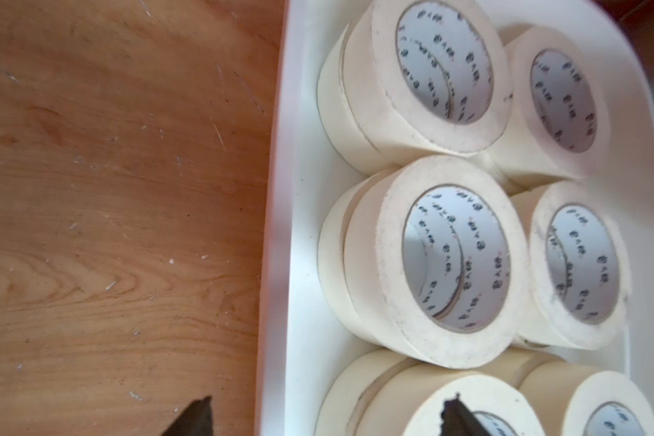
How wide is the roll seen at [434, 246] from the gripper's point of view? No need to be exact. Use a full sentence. The span of the roll seen at [434, 246] from edge to edge is 11 centimetres.
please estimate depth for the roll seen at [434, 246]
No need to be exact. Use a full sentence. The roll seen at [434, 246] appears at a camera distance of 24 centimetres.
